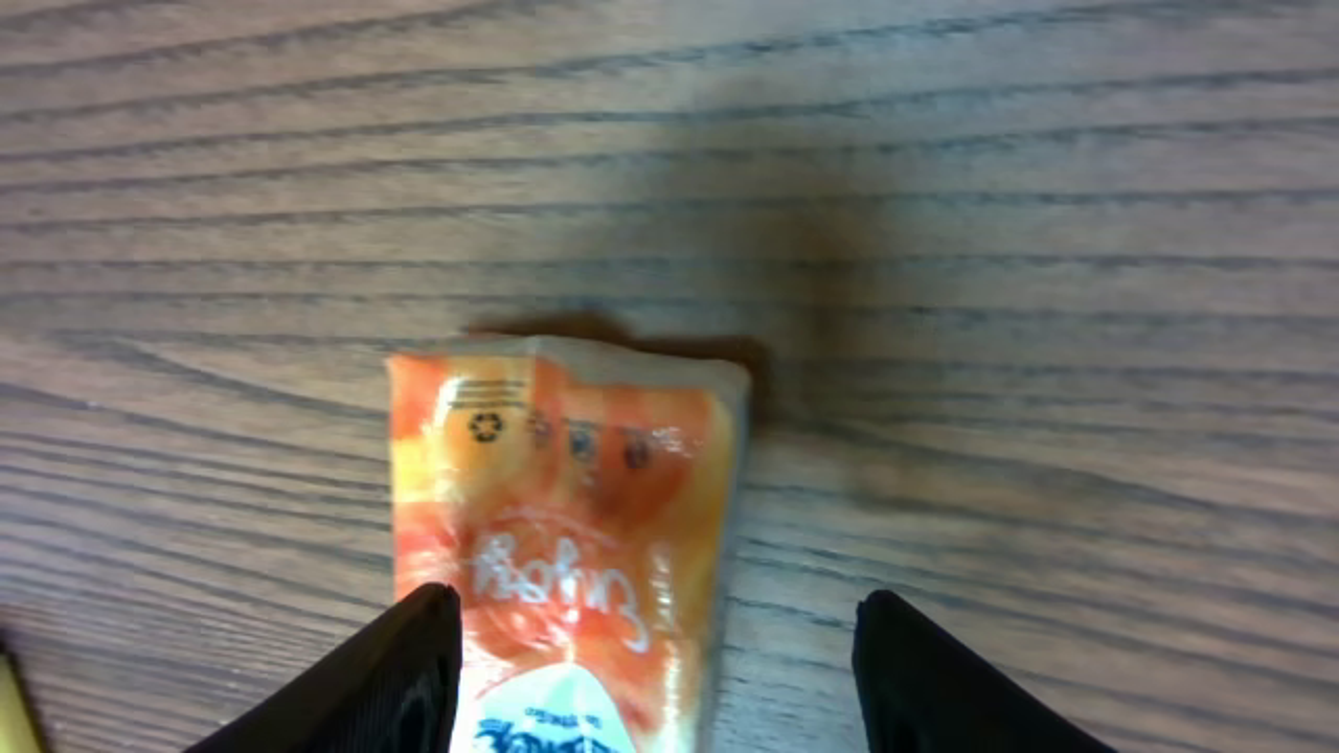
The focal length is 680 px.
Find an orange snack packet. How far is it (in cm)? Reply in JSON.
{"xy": [570, 438], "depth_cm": 9.5}
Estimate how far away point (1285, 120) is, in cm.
9.2
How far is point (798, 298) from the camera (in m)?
0.108
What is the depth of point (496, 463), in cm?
9.7
